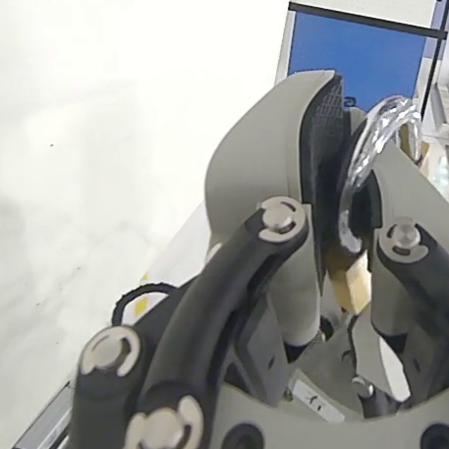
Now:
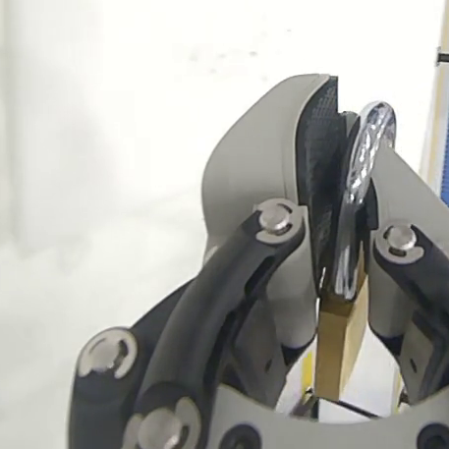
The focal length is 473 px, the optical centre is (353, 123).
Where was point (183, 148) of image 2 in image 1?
[35, 68]
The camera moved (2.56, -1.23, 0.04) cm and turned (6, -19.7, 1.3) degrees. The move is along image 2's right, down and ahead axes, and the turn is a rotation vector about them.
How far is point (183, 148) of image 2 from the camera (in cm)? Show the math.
Match in image 1: (35, 68)
Lens distortion: too large to triangulate
Depth ~ 26.0 cm
